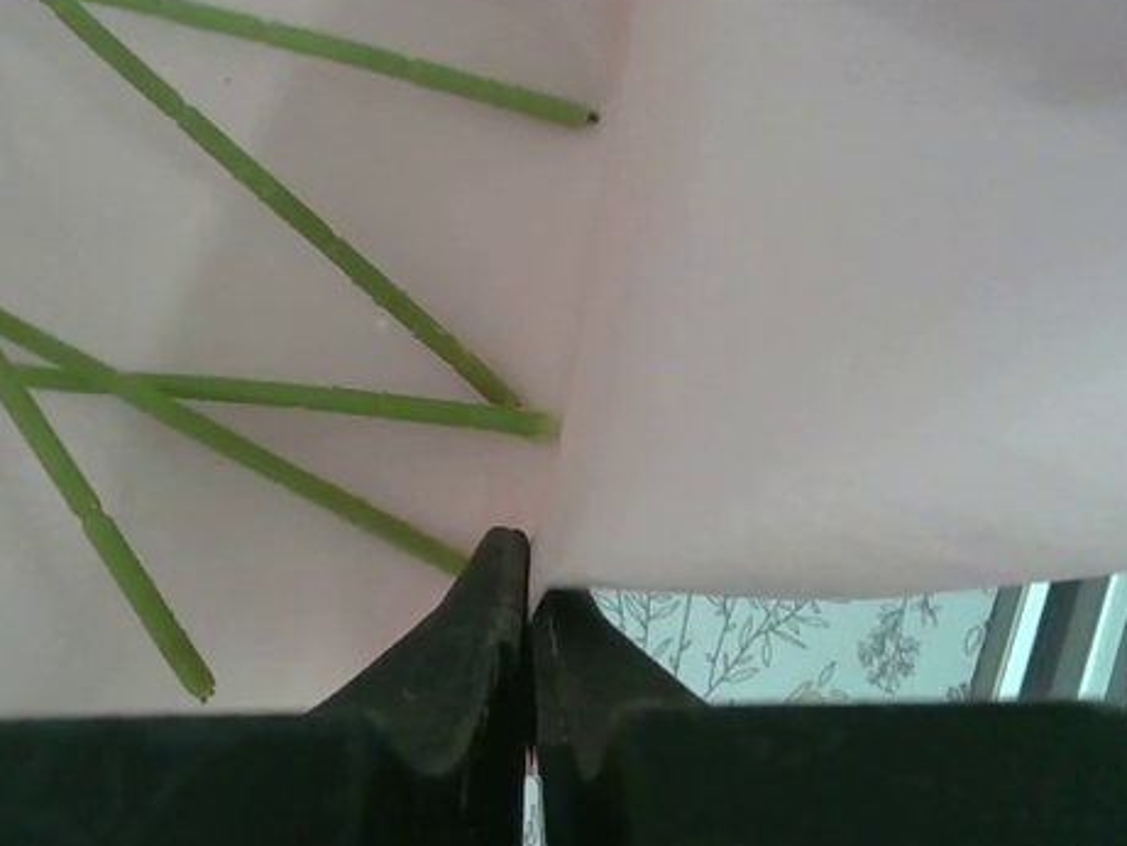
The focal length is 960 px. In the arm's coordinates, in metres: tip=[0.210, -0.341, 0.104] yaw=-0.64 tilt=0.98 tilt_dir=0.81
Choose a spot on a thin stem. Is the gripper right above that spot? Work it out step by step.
Thin stem: pixel (145, 79)
Spot straight below the gripper: (526, 555)
Gap right in the picture ≈ -0.081 m
Gap up in the picture ≈ 0.115 m
Picture right, in the arm's axes = (cos(yaw), sin(yaw)) = (cos(-0.64), sin(-0.64)) = (0.802, -0.597)
Picture up, in the arm's axes = (-sin(yaw), cos(yaw)) = (0.597, 0.802)
Move = gap right * picture right + gap up * picture up = -0.081 * (0.802, -0.597) + 0.115 * (0.597, 0.802) = (0.004, 0.141) m
Target = tip + move = (0.210, -0.341) + (0.004, 0.141) = (0.214, -0.200) m
Length of the move = sqrt(0.004^2 + 0.141^2) = 0.141 m
Lined up (within 0.02 m)? 0.141 >= 0.02, so no
